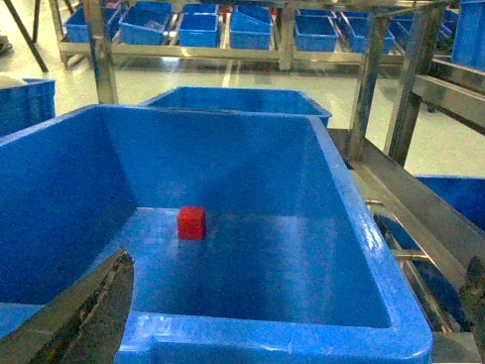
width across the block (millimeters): 40
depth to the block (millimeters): 556
